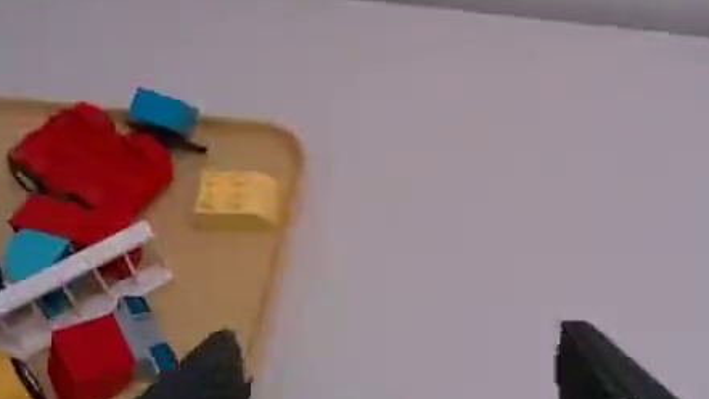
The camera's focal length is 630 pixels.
Excluding the object nearer the left edge of the view, which one remains, the red block at (90, 364) or the light yellow brick at (238, 198)?
The light yellow brick.
If you scatter-plot the objects' pixel coordinates on matplotlib's default y-up axes without inverting them, which of the light yellow brick at (238, 198) or the red block at (90, 364) is plotted higher?
The red block.
If you stood beside the camera facing the same way as the lens, which side is the red block at (90, 364) on, right or left?
Left.
